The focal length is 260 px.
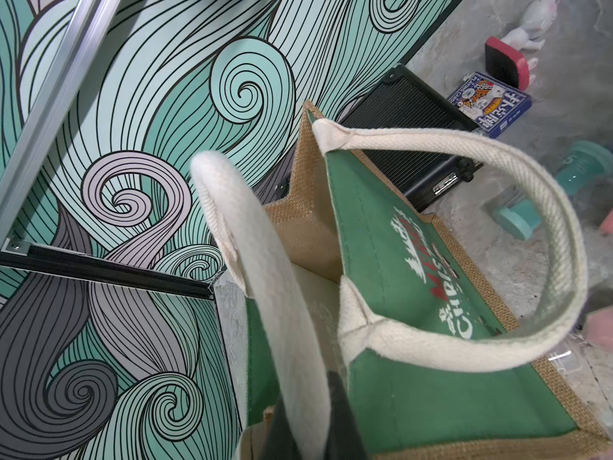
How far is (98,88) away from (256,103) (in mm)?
230

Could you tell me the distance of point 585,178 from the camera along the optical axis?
265mm

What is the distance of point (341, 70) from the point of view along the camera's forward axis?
0.492 metres

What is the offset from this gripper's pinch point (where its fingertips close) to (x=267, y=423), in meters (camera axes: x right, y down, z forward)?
(-0.016, 0.018, 0.005)

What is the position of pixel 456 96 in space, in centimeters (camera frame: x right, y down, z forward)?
(22.4, -18.6, 38.5)

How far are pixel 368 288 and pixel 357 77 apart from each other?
491 mm

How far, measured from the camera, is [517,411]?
177 mm

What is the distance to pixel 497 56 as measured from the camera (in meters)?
0.345

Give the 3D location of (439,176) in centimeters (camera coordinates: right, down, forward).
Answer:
(17.1, -6.3, 33.2)

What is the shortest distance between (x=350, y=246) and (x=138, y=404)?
0.500m

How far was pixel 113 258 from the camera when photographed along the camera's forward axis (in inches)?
21.38

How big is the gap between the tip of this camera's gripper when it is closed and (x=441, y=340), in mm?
65

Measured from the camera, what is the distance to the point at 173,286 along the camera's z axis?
2.047 ft

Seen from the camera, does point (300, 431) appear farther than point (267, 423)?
No

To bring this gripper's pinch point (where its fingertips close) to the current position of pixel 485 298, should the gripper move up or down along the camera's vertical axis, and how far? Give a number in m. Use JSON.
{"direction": "down", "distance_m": 0.024}

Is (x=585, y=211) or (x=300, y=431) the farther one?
(x=585, y=211)

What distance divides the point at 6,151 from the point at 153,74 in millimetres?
231

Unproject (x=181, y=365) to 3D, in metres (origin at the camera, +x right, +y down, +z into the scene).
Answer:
(-0.258, 0.264, 0.530)

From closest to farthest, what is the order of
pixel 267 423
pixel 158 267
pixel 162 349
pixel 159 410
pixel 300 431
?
pixel 300 431
pixel 267 423
pixel 159 410
pixel 162 349
pixel 158 267

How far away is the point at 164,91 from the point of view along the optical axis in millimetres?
406

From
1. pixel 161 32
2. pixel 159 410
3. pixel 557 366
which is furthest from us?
pixel 159 410

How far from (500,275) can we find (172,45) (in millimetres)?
524

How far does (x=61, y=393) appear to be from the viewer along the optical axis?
0.375m

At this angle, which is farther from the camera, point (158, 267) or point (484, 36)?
point (158, 267)

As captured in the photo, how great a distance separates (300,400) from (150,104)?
475 millimetres

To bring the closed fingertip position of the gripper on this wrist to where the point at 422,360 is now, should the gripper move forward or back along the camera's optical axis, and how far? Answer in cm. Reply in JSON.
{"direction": "forward", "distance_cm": 2.0}

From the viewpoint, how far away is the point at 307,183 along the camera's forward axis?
0.679 feet
